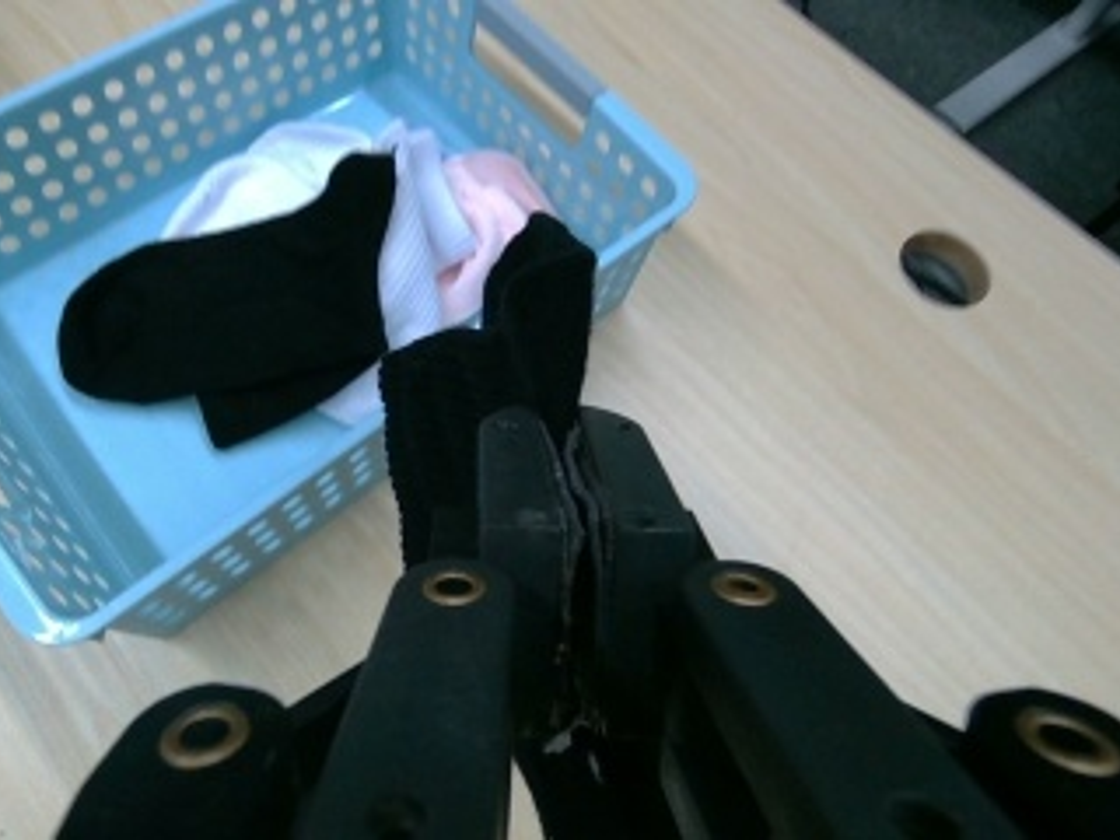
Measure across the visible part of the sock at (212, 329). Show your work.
Actual span ≈ 14.5 cm
Edges: (77, 388), (376, 258)
Apparent span = √((376 - 77)² + (388 - 258)²) = 326 px
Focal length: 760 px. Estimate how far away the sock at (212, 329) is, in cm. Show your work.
Depth = focal length × actual span / apparent span = 760 × 14.5 / 326 = 33.8 cm
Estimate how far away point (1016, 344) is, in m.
0.388
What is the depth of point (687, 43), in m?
0.456
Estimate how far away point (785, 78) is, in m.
0.450
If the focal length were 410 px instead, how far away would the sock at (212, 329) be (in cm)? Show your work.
Depth = focal length × actual span / apparent span = 410 × 14.5 / 326 = 18.2 cm
